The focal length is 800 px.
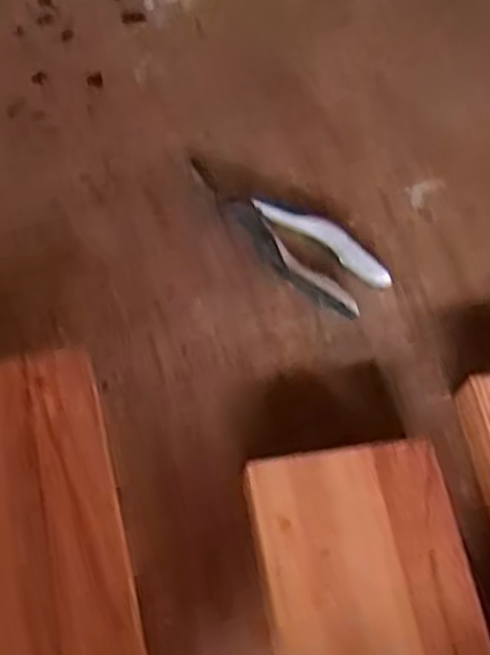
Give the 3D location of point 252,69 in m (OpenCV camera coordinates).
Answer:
(0.006, -0.255, 0.783)

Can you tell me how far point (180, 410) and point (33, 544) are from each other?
180 millimetres

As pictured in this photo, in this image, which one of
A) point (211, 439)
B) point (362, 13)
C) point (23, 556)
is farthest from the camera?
point (362, 13)

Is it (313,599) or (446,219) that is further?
(446,219)

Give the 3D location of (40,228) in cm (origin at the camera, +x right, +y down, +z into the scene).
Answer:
(-17.9, -8.7, 67.8)

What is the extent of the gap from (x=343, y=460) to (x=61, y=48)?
0.49 metres

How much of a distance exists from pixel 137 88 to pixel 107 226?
0.16 meters

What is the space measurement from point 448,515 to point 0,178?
0.46m

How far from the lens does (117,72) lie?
771mm

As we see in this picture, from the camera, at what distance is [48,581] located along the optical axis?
0.49 m

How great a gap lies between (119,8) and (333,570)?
0.58 m

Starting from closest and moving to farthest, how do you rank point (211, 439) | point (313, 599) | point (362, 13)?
1. point (313, 599)
2. point (211, 439)
3. point (362, 13)

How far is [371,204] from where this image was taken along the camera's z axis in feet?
2.38

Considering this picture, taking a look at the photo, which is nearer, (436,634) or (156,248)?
(436,634)

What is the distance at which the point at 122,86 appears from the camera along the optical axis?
76.8cm

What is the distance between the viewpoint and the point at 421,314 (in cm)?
68.4

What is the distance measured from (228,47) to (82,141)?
0.596ft

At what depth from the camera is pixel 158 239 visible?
691 mm

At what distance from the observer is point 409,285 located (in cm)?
69.3

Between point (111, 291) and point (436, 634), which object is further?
point (111, 291)

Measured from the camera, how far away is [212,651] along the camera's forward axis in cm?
57.4

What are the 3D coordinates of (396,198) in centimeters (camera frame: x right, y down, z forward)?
(13.4, -11.7, 73.2)

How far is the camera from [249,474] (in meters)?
0.57
